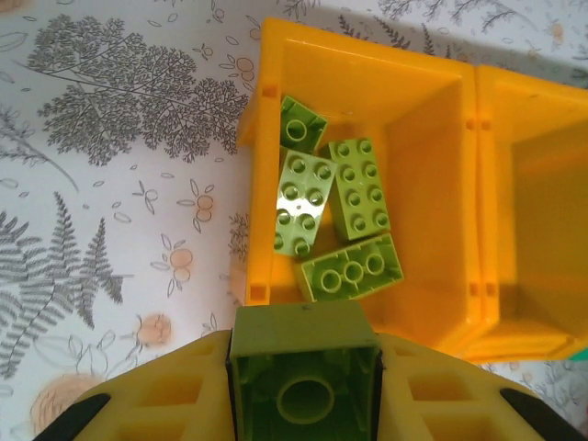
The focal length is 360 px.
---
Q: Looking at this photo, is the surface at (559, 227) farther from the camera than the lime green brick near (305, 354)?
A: Yep.
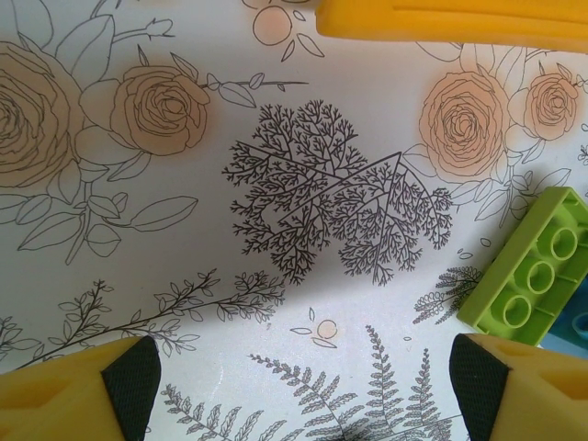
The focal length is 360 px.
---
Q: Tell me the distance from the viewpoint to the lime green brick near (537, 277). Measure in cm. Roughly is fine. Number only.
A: 14
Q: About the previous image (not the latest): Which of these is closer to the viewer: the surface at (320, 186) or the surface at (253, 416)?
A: surface at (253, 416)
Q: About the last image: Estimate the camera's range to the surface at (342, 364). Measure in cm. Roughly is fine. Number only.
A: 13
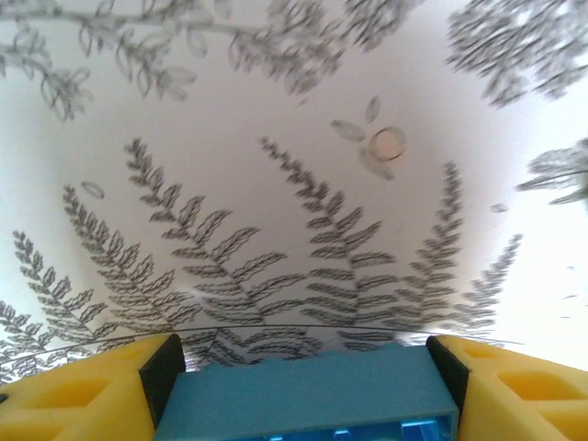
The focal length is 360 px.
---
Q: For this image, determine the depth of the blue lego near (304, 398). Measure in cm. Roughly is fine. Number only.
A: 8
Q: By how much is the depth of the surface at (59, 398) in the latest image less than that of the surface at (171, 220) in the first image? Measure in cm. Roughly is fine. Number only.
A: 15
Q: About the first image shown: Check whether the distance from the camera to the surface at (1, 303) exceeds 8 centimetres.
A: Yep.
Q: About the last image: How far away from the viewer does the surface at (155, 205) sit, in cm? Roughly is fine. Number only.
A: 8
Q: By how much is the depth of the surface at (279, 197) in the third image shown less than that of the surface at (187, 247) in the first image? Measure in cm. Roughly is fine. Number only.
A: 13
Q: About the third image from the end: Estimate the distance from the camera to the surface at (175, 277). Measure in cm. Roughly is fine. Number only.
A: 22
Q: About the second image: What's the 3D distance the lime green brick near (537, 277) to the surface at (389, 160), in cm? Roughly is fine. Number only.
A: 8
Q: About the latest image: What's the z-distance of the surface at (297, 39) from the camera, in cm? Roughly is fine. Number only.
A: 7
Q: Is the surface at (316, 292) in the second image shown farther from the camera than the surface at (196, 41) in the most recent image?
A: Yep.
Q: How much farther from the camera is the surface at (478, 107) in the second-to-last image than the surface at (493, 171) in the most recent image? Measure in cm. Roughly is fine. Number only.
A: 5
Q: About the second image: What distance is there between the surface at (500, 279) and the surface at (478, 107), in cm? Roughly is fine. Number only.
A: 6
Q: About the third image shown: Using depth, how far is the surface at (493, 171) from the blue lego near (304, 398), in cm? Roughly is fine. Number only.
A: 7
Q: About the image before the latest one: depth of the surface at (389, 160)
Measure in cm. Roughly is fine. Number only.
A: 13
